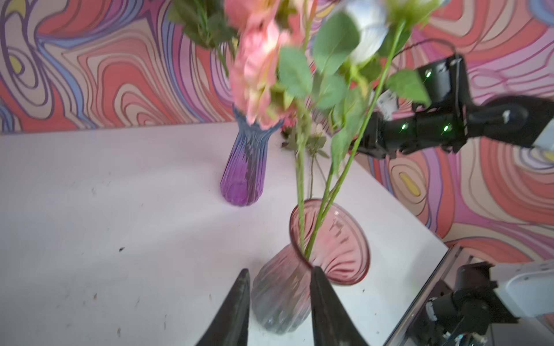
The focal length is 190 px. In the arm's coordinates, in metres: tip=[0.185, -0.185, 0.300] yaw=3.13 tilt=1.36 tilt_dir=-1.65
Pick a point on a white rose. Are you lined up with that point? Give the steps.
White rose: at (366, 12)
Spot straight below the gripper: below the image
Offset right in the image ≈ 0.055 m
Offset up in the image ≈ 0.194 m
Image right, in the arm's axes = (cos(yaw), sin(yaw)) = (cos(3.13), sin(3.13)) = (-1.000, 0.012)
Image up, in the arm's axes = (-sin(yaw), cos(yaw)) = (-0.012, -1.000)
Move = offset right · image right + offset up · image up = 0.055 · (-1.000, 0.012) + 0.194 · (-0.012, -1.000) = (-0.057, -0.193) m
New position = tip + move = (0.185, -0.185) + (-0.057, -0.193) = (0.128, -0.378) m
Distance to move = √((-0.057)² + (-0.193)²) = 0.201 m
Lined up (within 0.02 m)? 0.201 ≥ 0.02, so no
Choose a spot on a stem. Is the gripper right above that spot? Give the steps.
Stem: at (401, 25)
Spot straight below the gripper: below the image
Offset right in the image ≈ 0.103 m
Offset up in the image ≈ 0.211 m
Image right, in the arm's axes = (cos(yaw), sin(yaw)) = (cos(3.13), sin(3.13)) = (-1.000, 0.012)
Image up, in the arm's axes = (-sin(yaw), cos(yaw)) = (-0.012, -1.000)
Move = offset right · image right + offset up · image up = 0.103 · (-1.000, 0.012) + 0.211 · (-0.012, -1.000) = (-0.106, -0.210) m
New position = tip + move = (0.185, -0.185) + (-0.106, -0.210) = (0.079, -0.395) m
Distance to move = √((-0.106)² + (-0.210)²) = 0.235 m
Lined up (within 0.02 m)? 0.235 ≥ 0.02, so no
